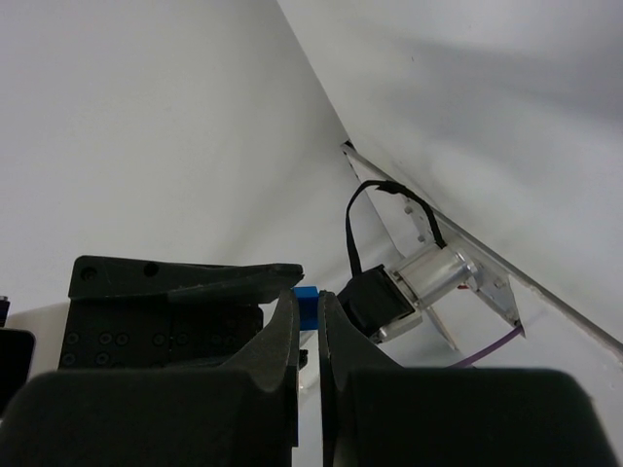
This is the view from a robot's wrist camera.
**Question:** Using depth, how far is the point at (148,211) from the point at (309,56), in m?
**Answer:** 0.384 metres

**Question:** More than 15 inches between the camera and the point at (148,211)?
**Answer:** Yes

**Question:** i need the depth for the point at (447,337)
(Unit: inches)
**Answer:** 40.1 inches

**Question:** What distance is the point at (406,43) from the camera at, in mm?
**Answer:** 285 millimetres

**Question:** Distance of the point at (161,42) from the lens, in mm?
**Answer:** 560 millimetres

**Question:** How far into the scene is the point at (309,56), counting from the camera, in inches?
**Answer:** 21.4 inches

